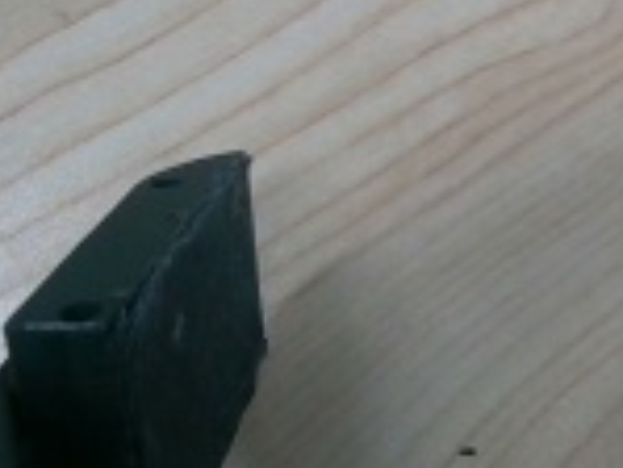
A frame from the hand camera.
Input: At what distance from the camera does the spot at <579, 319> appear?
Output: 104 millimetres.
Input: Looking at this photo, what's the depth of the spot at <131, 302>?
Output: About 70 millimetres.
Input: Which is at less depth: the spot at <206, 139> or the spot at <52, 390>?
Output: I'd say the spot at <52, 390>.
Input: the depth at the spot at <478, 148>?
Output: Depth: 116 millimetres.
Input: How far are the spot at <131, 302> and the spot at <579, 319> from each other?
Output: The distance is about 56 millimetres.
Input: Range to the spot at <466, 373>?
Output: Depth: 103 millimetres.
